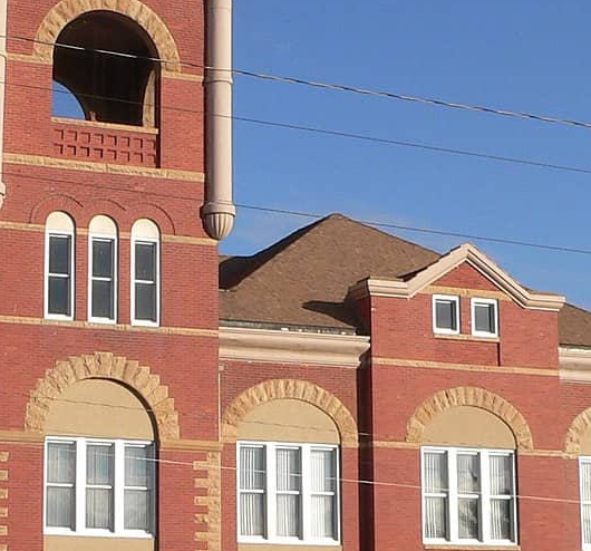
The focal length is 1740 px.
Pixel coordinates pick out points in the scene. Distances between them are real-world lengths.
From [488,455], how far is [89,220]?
38.1 feet

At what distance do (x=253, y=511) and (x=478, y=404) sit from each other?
6422mm

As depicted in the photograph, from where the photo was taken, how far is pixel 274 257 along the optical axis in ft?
149

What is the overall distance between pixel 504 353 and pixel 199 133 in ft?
31.3

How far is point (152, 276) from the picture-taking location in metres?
39.4

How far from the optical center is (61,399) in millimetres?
37969

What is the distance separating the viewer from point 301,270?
4466cm

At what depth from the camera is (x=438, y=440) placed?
42274 mm

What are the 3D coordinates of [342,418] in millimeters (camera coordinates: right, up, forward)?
(1127, -3406, 41305)

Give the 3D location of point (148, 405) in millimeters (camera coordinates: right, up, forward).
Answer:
(-3262, -2889, 38654)

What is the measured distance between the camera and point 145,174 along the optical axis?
39.5 m

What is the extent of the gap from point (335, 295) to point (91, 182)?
8034 mm

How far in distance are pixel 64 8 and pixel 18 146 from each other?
3504 millimetres

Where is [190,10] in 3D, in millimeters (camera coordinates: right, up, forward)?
(-2481, 6235, 40835)

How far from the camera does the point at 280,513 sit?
40574 millimetres

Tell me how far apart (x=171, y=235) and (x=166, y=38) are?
15.4 ft

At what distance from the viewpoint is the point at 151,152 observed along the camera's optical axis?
39.9m

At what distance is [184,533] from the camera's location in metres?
38.4
